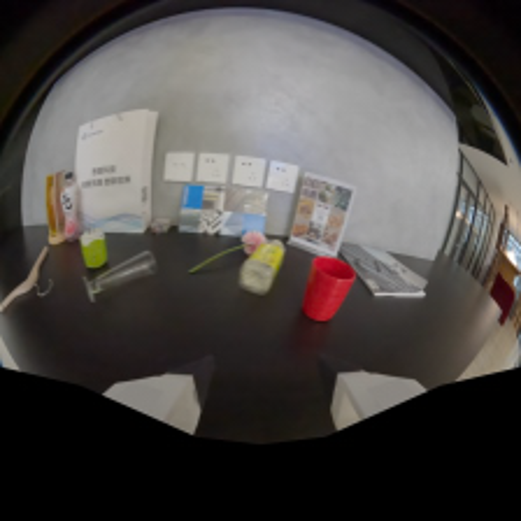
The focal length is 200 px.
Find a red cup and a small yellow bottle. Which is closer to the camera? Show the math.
Red cup: at (329, 280), depth ≈ 27.8 cm
Small yellow bottle: at (257, 273), depth ≈ 34.4 cm
Comparison: 27.8 < 34.4
Closer to the camera: red cup
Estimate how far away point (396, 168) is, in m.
0.567
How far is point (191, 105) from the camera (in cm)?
41.9
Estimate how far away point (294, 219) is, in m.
0.623
